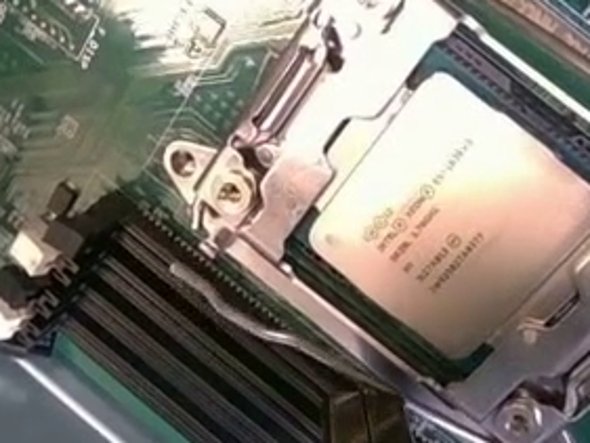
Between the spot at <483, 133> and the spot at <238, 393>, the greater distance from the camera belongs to the spot at <238, 393>.
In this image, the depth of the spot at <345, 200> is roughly 151 mm.
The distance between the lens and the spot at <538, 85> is 136 mm.
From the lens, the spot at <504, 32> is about 134 mm away.
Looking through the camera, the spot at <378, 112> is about 143 mm away.
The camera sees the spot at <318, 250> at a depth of 155 mm.
